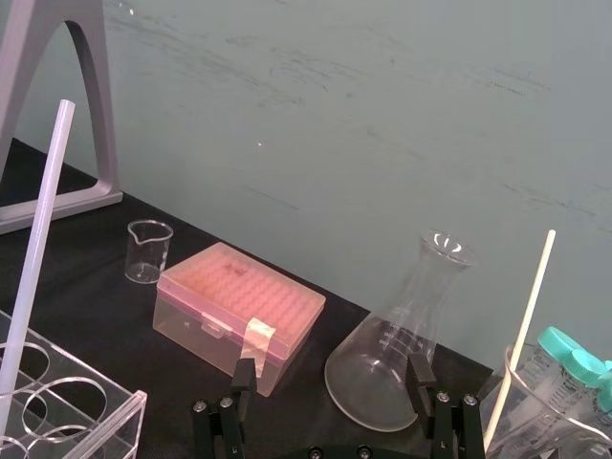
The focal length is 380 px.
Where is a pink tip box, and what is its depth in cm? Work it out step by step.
Pixel: (220, 292)
Endpoints: (202, 357), (259, 263)
Size in pixels = √((259 - 202)² + (357 - 263)²) = 110 px
Real size ≈ 9.2 cm
Distance from the camera = focal length × real size / size in pixels = 380 × 9.2 / 110 = 31.8 cm
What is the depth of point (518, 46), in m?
0.52
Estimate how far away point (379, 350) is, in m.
0.28
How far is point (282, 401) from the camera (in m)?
0.29
